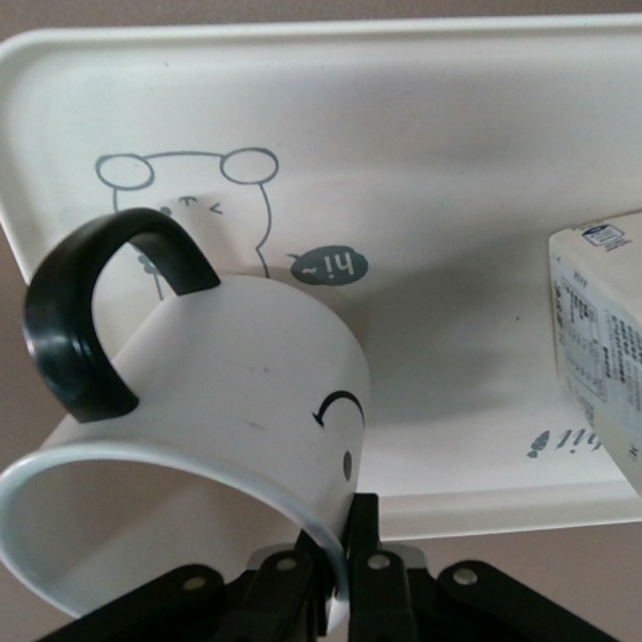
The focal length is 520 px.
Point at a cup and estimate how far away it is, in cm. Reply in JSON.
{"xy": [206, 444], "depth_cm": 11.5}
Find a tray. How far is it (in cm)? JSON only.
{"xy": [391, 167], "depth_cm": 17.5}
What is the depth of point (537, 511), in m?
0.258
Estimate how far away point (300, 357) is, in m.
0.152
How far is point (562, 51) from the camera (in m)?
0.159
